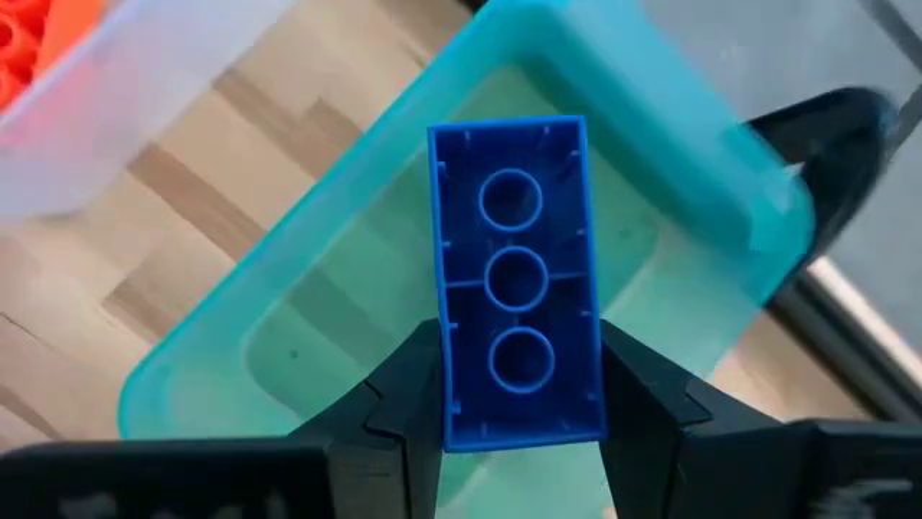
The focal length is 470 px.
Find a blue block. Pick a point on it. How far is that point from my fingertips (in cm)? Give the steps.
Where the fingertips would meet: pixel (515, 339), depth ≈ 10.9 cm
Blue block: pixel (507, 165), depth ≈ 10.0 cm
Ahead = object depth - fingertip depth = 10.0 - 10.9 = -0.9 cm
Right of the fingertips ≈ -0.2 cm
Down from the fingertips ≈ -3.9 cm
Straight-line distance = √(ahead² + right² + down²) = √((-0.9)² + (-0.2)² + (-3.9)²) = 4.0 cm
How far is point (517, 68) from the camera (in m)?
0.196
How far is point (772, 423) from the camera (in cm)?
6.2
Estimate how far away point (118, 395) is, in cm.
17.3
